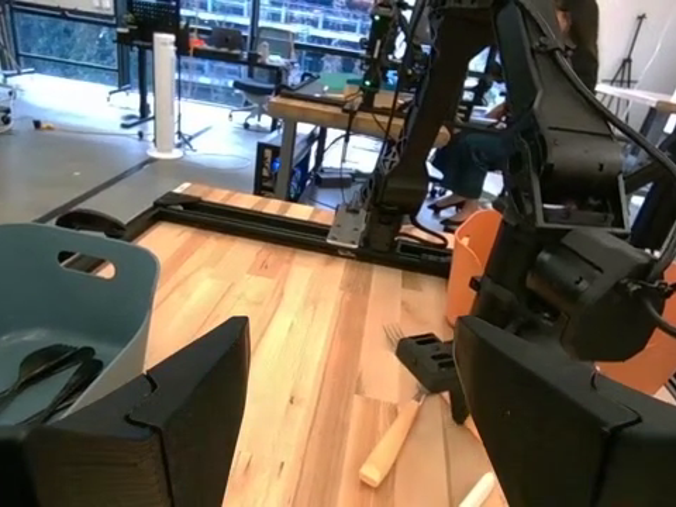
1. What depth does the camera see the spot at pixel (242, 64) at? Use cm.
364.9 cm
2. For this image, is the spot at pixel (214, 141) less than 800 cm away from the camera?
Yes
3. how far is it the spot at pixel (227, 380) to the spot at pixel (214, 141)
Use cm.
417.9 cm
